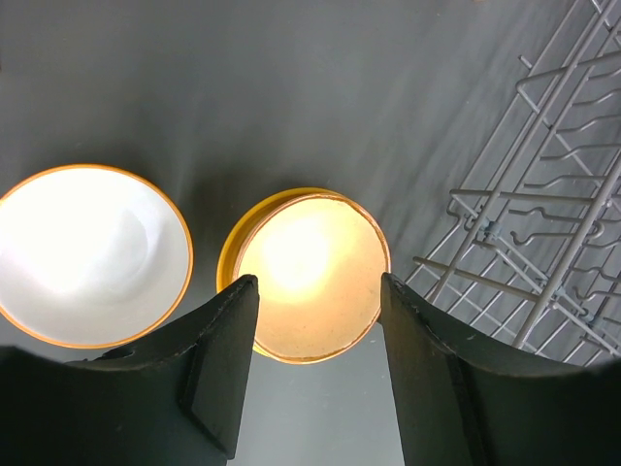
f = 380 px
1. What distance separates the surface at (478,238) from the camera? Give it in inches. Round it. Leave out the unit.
15
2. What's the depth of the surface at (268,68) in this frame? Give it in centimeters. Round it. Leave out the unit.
29
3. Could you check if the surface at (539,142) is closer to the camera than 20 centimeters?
No
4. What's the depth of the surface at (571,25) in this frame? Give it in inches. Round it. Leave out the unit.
15
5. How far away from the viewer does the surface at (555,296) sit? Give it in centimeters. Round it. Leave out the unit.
42
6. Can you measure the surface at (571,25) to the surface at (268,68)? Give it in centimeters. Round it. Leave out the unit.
31
